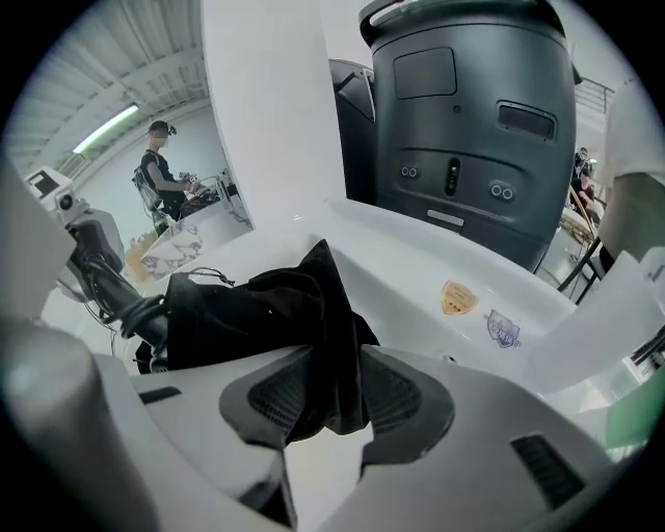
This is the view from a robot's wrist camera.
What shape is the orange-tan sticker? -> Like a shield or badge
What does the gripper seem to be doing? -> It seems to be picking up or handling a piece of black cloth.
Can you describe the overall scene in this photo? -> A gripper holds a piece of black fabric over a white surface in a bright indoor workspace. A large dark grey case-like object stands behind it, and two shield-like stickers are on the white surface. In the background, a person in dark clothes and a cap sits at the left, under a ceiling light.
Depth of point 217,278 from the viewer? -> 233 millimetres
Now determine: point 469,270 or point 368,129, which is farther from the camera? -> point 368,129
Between point 415,284 and point 364,152, which is further from where the shot was taken? -> point 364,152
how far away is the white worktop at 416,265 from the camera in this shot -> 183 millimetres
